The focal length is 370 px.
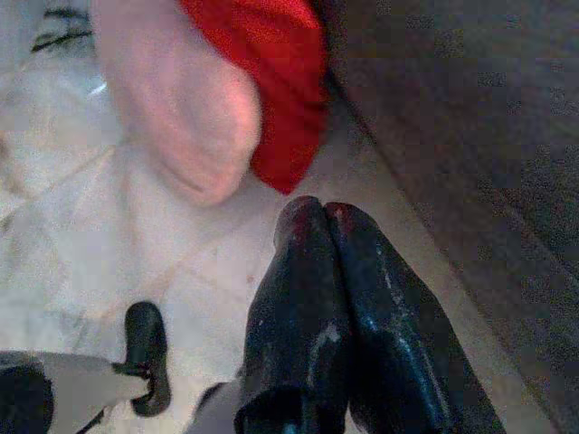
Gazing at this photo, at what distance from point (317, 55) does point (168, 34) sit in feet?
0.615

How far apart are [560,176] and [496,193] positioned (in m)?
0.050

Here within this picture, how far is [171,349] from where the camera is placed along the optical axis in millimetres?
665

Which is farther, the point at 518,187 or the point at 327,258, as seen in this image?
the point at 518,187

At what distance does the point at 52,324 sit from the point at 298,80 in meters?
0.651

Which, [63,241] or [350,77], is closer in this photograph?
[350,77]

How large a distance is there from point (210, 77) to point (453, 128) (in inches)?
10.25

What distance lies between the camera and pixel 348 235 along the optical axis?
73 mm

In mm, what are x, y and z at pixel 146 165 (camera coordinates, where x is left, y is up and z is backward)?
(278, 93, -717)

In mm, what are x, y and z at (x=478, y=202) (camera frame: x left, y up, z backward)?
(-166, 9, -316)

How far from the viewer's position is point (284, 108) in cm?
46.1

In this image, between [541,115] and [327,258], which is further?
[541,115]

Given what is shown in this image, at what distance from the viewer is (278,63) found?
373mm

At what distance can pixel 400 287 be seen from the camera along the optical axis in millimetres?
63

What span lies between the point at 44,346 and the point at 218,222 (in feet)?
1.324

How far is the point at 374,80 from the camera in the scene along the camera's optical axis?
35.1 cm

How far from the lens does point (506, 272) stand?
0.331 meters

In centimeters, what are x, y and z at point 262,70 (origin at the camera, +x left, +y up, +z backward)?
(2.7, 15.4, -39.2)

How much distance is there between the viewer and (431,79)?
0.291 m

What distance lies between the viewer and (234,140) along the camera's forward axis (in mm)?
441

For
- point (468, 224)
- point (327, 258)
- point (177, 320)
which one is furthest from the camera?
point (177, 320)

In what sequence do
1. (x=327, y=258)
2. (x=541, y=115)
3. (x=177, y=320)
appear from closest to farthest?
(x=327, y=258)
(x=541, y=115)
(x=177, y=320)

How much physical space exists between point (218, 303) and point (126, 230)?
230 mm
